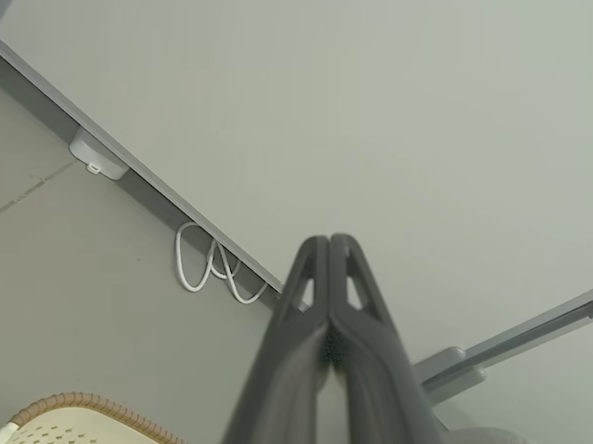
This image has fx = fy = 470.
Q: Which one is more in the foreground, the spot at x=222, y=112 or the spot at x=455, y=389?
A: The spot at x=222, y=112 is nearer the lens.
Q: How far away from the viewer does the spot at x=502, y=204 sit? Roughly is fine.
A: 72 centimetres or so.
Q: Give the depth of the spot at x=146, y=159 relative to the camera. Roughly is fine.
A: Depth: 77 centimetres.
Q: Can you estimate how far the spot at x=146, y=159 is from the spot at x=222, y=112? Roughly is fine.
A: Estimated: 16 centimetres.
Q: how far between the spot at x=23, y=20 and the spot at x=502, y=204
Roughly is fine.
A: About 76 centimetres.
Q: what is distance of the spot at x=2, y=100 to the camera
Roughly is fine.
A: Its depth is about 75 centimetres.
